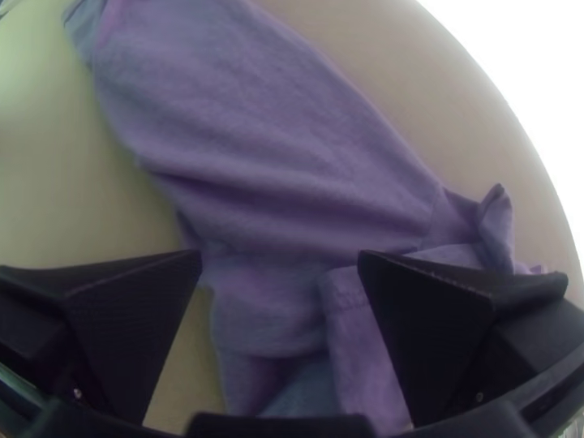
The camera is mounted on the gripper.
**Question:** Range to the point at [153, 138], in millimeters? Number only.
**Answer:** 147

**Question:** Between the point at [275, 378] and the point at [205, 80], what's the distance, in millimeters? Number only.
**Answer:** 190

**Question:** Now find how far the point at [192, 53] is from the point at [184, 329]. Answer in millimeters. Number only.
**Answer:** 189

